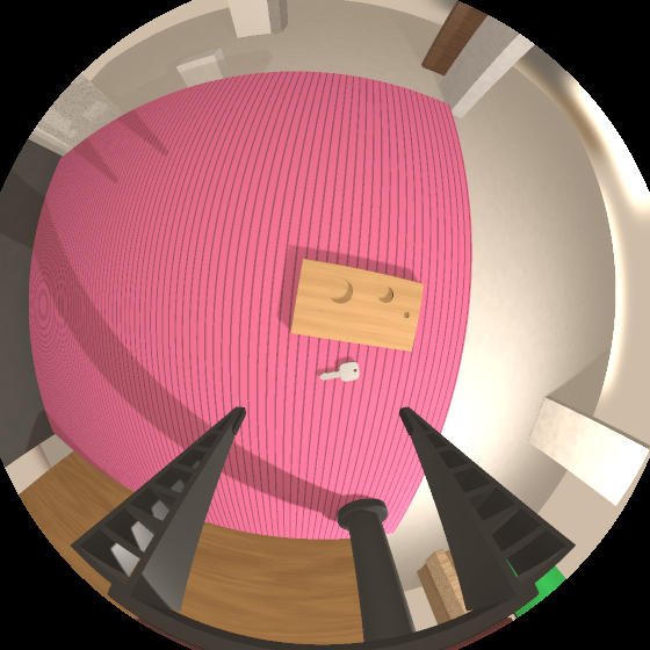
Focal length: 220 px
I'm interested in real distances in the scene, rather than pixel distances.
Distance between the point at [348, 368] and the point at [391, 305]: 8.7 centimeters
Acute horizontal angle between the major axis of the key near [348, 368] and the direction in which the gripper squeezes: 10°
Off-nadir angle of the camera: 7°
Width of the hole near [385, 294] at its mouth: 1.9 centimeters
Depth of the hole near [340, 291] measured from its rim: 0.3 centimeters
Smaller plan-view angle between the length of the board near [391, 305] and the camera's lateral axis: 10°
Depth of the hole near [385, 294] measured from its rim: 0.3 centimeters
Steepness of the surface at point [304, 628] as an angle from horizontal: 90°
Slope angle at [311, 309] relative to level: 0°
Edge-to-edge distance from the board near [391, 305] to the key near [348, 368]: 2.3 centimeters
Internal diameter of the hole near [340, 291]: 2.7 centimeters
